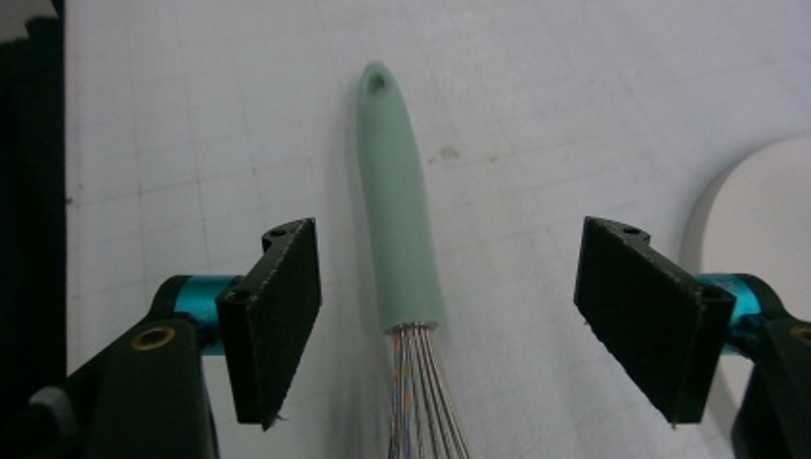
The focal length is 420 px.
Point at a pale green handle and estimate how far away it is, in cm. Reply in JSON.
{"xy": [406, 280], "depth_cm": 14.5}
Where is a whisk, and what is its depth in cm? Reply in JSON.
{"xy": [427, 433], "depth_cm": 14.3}
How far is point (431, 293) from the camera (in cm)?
14.4
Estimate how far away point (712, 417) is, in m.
0.162
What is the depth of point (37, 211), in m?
0.167
